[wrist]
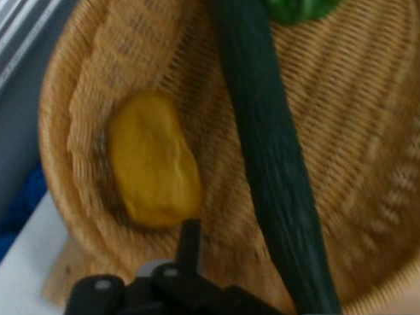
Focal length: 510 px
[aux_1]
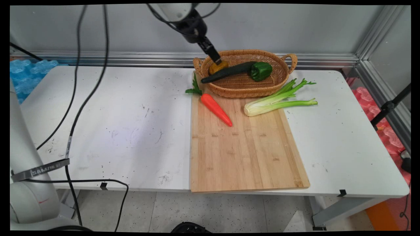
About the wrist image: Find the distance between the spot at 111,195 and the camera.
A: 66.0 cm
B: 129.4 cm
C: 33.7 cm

C: 33.7 cm

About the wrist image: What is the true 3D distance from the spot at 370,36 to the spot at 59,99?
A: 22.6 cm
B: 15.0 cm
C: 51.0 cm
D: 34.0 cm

A: 22.6 cm

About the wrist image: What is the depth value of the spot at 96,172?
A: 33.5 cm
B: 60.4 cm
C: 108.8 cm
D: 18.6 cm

A: 33.5 cm

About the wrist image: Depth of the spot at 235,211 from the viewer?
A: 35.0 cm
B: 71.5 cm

A: 35.0 cm

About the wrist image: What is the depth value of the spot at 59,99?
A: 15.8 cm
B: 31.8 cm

B: 31.8 cm

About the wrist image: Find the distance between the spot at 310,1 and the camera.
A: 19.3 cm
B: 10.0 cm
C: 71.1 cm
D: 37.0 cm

D: 37.0 cm

